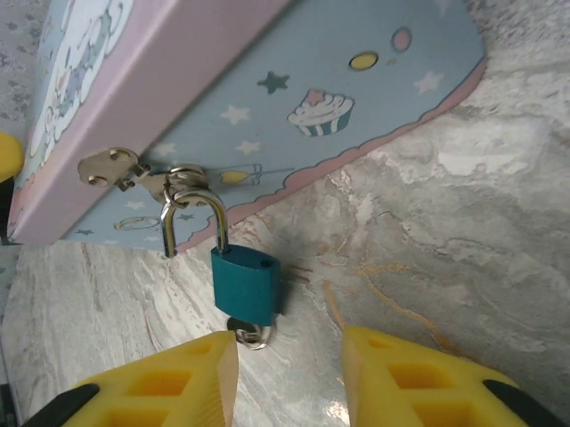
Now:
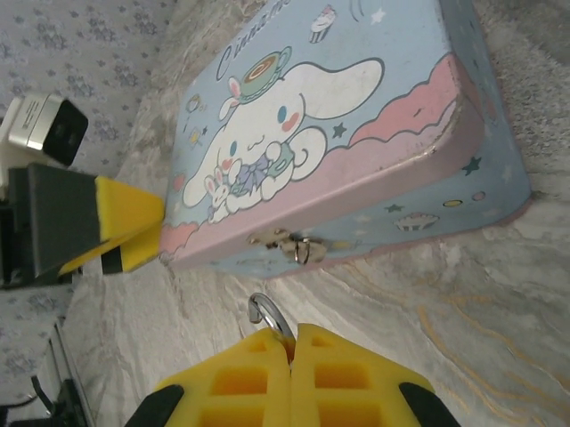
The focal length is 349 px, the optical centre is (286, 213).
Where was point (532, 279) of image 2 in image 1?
[461, 234]
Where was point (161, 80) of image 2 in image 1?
hidden
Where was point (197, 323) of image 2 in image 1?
[109, 316]
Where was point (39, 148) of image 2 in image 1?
out of view
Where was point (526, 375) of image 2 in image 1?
hidden
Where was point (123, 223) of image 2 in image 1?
out of view
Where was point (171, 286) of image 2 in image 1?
[88, 274]
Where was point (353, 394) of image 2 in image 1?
on the gripper
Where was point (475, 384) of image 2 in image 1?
hidden
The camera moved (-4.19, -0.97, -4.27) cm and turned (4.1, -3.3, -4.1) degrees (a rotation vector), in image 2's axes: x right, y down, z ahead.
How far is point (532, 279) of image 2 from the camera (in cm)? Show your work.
Match in image 1: (461, 234)
Lens distortion: small
Corrected for the turn = (461, 234) rotated by (-4.1, 3.3, 4.1) degrees = (486, 274)
Shift in x = 486 - 532 = -46 px
Pixels from centre = 486 - 286 = 200 px
Depth = (focal length * move right - pixels from centre * move ahead) / shift = (349 * (-4.19) - 200 * (-4.27)) / (-46) = (-1462.31 - (-854)) / (-46) = -608.31 / (-46) = 13.2 cm
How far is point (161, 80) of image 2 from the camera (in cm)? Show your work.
Match in image 1: hidden, so can't triangulate
Depth by eye: about 57.8 cm
